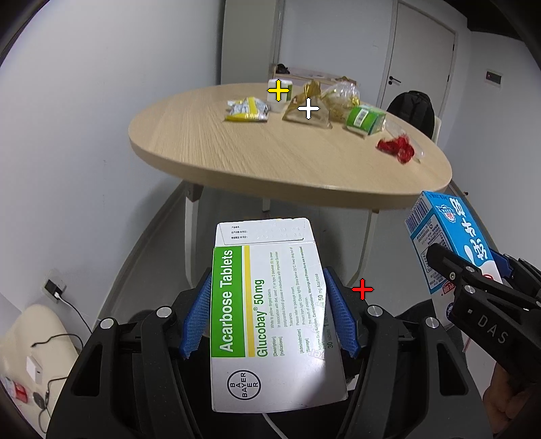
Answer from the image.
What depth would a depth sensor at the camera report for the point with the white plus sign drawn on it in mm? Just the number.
302
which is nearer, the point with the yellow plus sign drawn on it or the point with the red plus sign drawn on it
point with the yellow plus sign drawn on it
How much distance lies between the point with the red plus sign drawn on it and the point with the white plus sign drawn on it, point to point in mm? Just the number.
905
